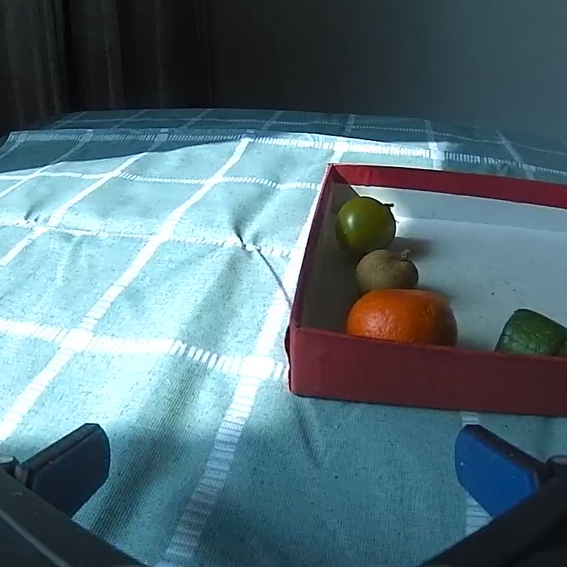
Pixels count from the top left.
Question: A gripper starting at the camera moves straight at a fixed speed. Which of the green fruit at (365, 221) or the orange at (408, 316) takes more time to reach?
Answer: The green fruit.

Question: If the green fruit at (365, 221) is ranked as less distant from the camera than the orange at (408, 316), is that ranking wrong or correct?
Answer: Wrong.

Question: In pixel coordinates where y counts downward from the top row, which of the orange at (408, 316) or the green fruit at (365, 221) has the larger y value?
Answer: The orange.

